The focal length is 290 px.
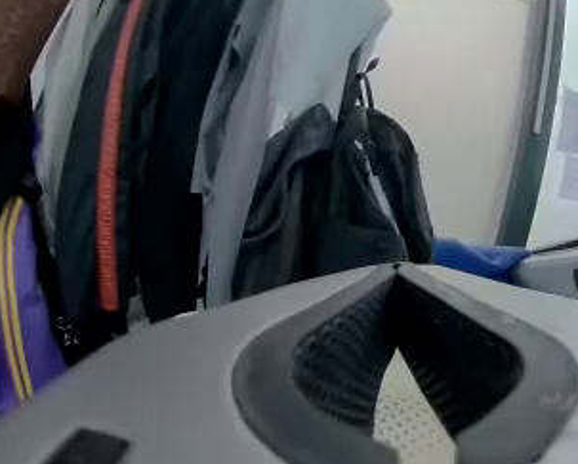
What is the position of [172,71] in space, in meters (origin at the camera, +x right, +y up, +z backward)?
(-0.201, 0.235, -0.423)

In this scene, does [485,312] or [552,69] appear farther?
[552,69]

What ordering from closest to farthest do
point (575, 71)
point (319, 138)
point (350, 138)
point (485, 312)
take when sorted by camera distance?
point (485, 312) < point (350, 138) < point (319, 138) < point (575, 71)

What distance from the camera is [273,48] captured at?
1.356ft

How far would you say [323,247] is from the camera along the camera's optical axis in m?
0.49

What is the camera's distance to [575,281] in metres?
0.13

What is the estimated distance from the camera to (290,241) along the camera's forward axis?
1.817 ft

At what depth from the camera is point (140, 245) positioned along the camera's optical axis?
51.9 cm

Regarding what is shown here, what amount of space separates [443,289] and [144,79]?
1.590 feet

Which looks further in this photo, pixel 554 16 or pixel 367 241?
pixel 554 16

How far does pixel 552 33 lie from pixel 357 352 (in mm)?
1349

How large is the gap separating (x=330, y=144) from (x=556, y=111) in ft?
3.64

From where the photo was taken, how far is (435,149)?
0.98 m

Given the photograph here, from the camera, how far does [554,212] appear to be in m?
0.95

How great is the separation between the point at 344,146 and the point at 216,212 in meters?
0.23

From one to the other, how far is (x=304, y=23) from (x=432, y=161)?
0.76m

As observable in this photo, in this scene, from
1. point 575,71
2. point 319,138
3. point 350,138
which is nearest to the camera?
point 350,138

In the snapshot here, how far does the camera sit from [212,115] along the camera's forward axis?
460mm

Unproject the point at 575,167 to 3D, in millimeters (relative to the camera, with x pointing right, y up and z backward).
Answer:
(1248, 187, -858)

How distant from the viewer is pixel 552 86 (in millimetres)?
731

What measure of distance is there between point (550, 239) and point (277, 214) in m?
1.27

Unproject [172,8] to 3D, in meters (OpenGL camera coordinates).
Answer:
(-0.222, 0.338, -0.394)

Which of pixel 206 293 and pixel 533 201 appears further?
pixel 533 201
